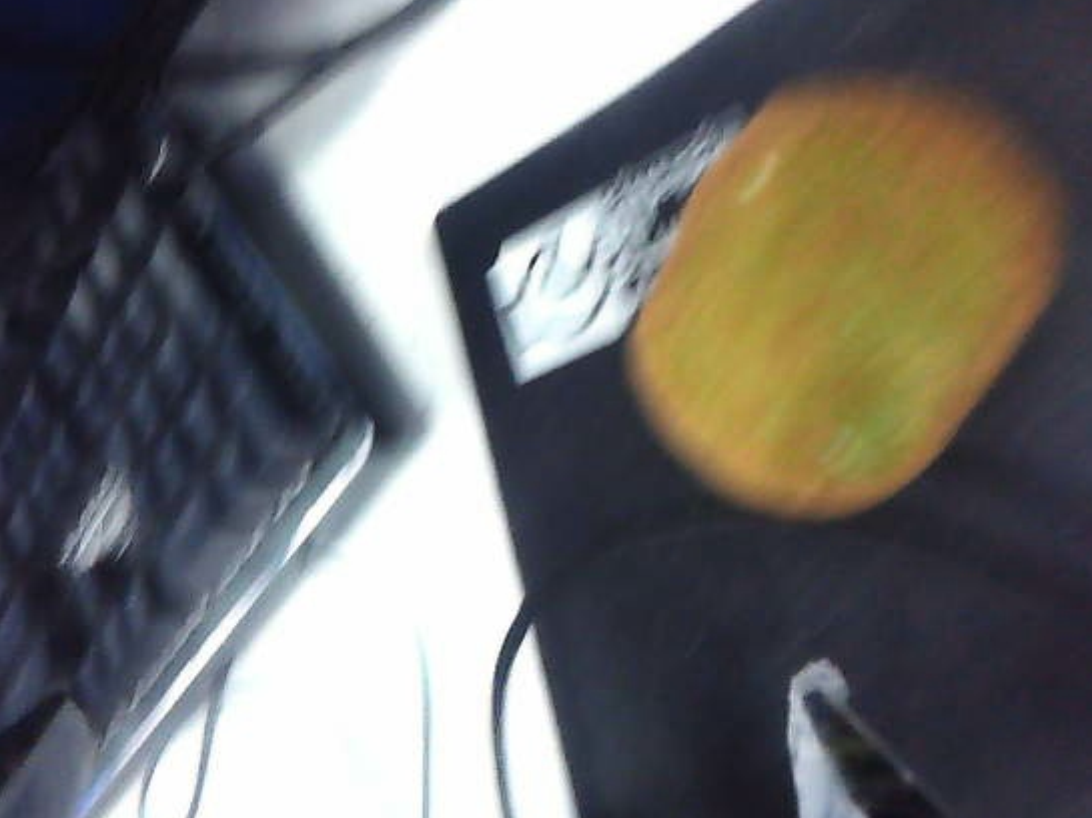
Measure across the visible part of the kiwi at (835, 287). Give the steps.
Actual span: about 5.3 cm
Opposite edges: (698, 185), (982, 396)
Span in the image = sqrt((982 - 698)^2 + (396 - 185)^2) = 354 px
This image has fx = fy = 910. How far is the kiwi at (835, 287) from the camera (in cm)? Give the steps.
Distance from the camera = focal length * actual span / span in the image = 910 * 5.3 / 354 = 13.6 cm
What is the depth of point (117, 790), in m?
0.343
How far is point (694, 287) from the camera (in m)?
0.143
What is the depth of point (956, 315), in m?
0.127
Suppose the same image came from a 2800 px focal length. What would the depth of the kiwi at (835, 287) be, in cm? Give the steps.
Distance from the camera = focal length * actual span / span in the image = 2800 * 5.3 / 354 = 41.9 cm
